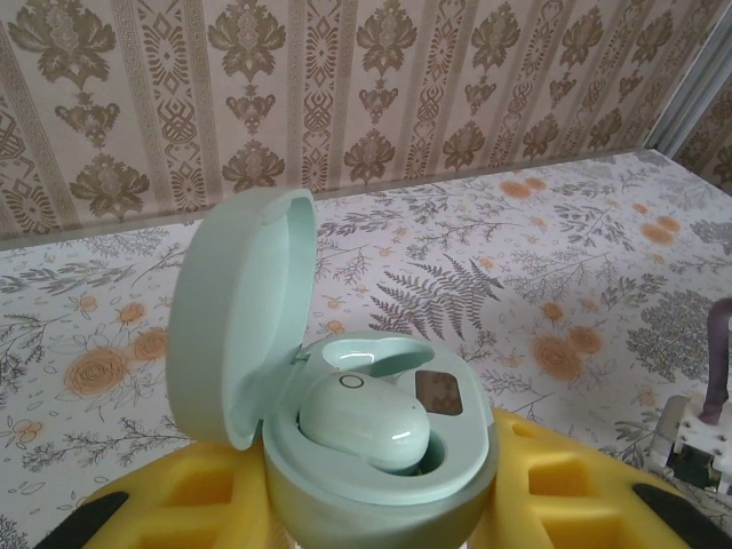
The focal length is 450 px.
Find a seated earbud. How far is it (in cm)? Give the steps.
Position in the image: (357, 414)
Endpoints: (307, 394), (426, 443)
Span in pixels = √((426 - 307)² + (443 - 394)²) = 129 px
True span ≈ 2.0 cm
Depth = focal length × true span / span in pixels = 450 × 2.0 / 129 = 7.0 cm
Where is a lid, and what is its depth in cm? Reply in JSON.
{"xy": [207, 374], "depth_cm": 6.0}
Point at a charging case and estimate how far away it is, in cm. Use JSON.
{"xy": [243, 372], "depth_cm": 8.0}
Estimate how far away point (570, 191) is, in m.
0.597
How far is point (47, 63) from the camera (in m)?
0.349
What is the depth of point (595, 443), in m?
0.334
